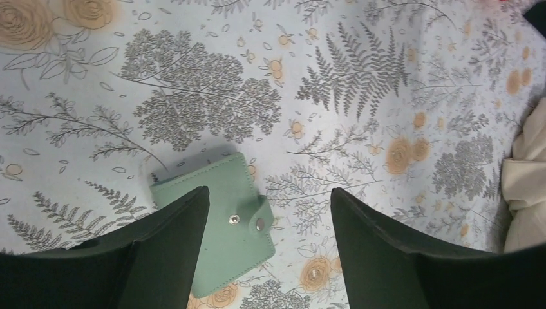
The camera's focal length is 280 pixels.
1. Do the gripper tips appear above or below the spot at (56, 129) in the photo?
Below.
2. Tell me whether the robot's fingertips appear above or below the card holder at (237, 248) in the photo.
Above.
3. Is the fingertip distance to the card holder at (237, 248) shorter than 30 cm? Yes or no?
Yes.
